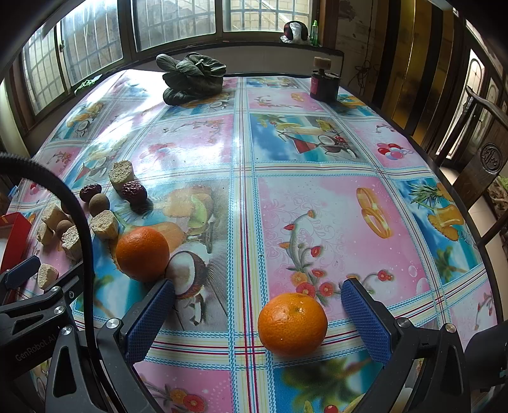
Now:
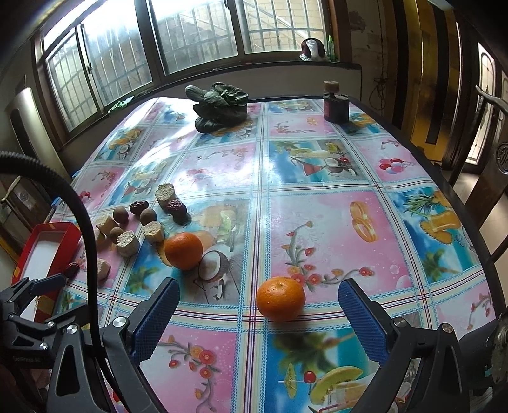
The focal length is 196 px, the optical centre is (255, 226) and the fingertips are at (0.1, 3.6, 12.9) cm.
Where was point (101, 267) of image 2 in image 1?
[47, 276]
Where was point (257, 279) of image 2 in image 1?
[250, 292]
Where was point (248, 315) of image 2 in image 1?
[243, 345]
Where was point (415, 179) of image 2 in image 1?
[416, 167]
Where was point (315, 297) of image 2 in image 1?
[329, 313]
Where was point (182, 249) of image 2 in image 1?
[139, 253]
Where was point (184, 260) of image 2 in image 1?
[143, 268]
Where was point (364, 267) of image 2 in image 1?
[383, 270]
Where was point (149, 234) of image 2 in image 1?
[98, 230]
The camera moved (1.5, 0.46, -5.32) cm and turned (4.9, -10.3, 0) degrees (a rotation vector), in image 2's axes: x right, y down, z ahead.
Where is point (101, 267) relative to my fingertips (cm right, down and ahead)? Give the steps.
In image 1: (47, 276)
Lens distortion: too large to triangulate
Depth ≈ 17.1 cm
Right of the camera ≈ -17.8 cm
Down from the camera ≈ 4.8 cm
From the fingertips = (right, down, depth) − fingertips = (-17.8, 4.8, 17.1) − (0.1, 3.6, 12.9) = (-17.9, 1.2, 4.2) cm
If I closed now, would that point be between the fingertips? no
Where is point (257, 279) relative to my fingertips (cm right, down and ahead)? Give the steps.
In image 1: (250, 292)
Lens distortion: small
Without the rotation = (250, 292) rotated by (-4.9, 10.3, 0) degrees = (286, 312)
Disparity in y = 312 − 279 = 33 px
Pixels from centre = 312 − 226 = 86 px
Depth = (focal length × move down − pixels from centre × move ahead) / disparity = (196 × 0.46 − 86 × (-5.32)) / 33 = (90.16 − (-457.52)) / 33 = 547.68 / 33 = 16.6 cm
Right of the camera = (x − centre x) × depth / focal length = (257 − 255) × 16.6 / 196 = 0.2 cm
Down from the camera = (y − centre y) × depth / focal length = (279 − 226) × 16.6 / 196 = 4.5 cm
From the fingertips = (right, down, depth) − fingertips = (0.2, 4.5, 16.6) − (0.1, 3.6, 12.9) = (0.1, 0.9, 3.7) cm
If I closed now, would that point be between the fingertips? no
